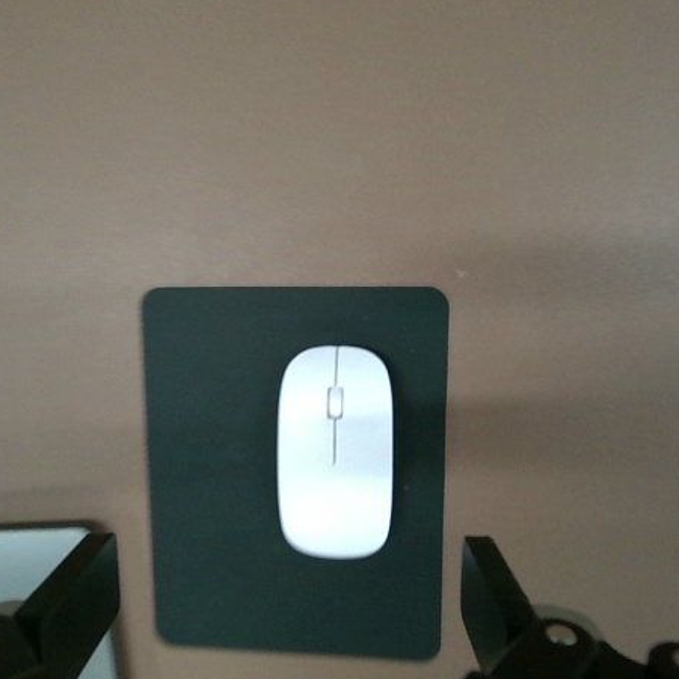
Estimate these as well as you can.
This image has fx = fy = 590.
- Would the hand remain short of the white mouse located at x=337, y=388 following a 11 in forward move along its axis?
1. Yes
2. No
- 2
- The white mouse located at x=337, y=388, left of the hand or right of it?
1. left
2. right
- 2
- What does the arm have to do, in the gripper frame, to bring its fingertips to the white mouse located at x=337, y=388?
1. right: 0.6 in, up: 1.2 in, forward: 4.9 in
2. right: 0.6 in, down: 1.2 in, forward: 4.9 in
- 1
